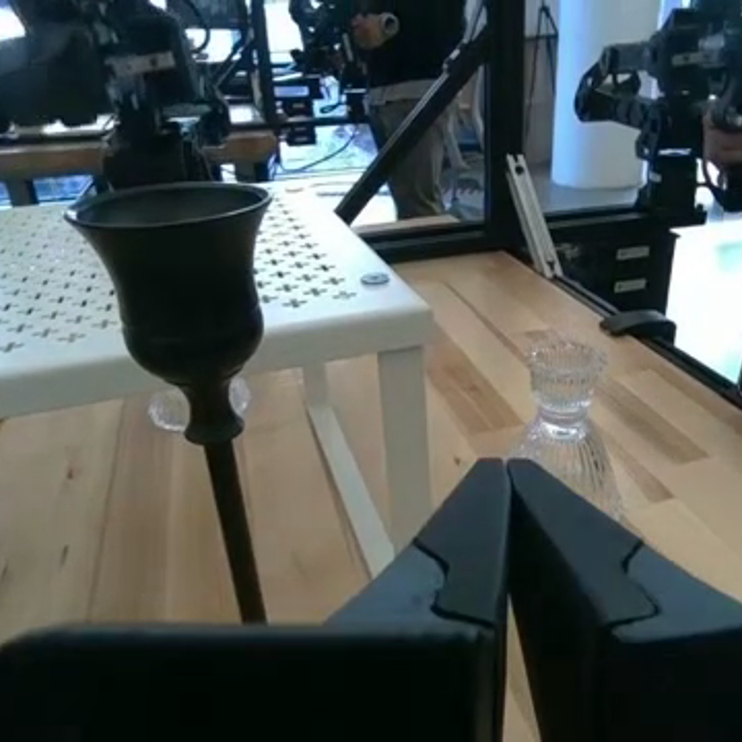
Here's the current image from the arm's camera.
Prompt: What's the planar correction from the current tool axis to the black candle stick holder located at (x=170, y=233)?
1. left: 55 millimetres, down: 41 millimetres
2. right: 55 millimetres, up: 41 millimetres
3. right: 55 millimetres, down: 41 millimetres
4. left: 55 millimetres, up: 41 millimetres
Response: 4

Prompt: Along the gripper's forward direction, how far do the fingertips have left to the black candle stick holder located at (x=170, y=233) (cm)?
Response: 1.2 centimetres.

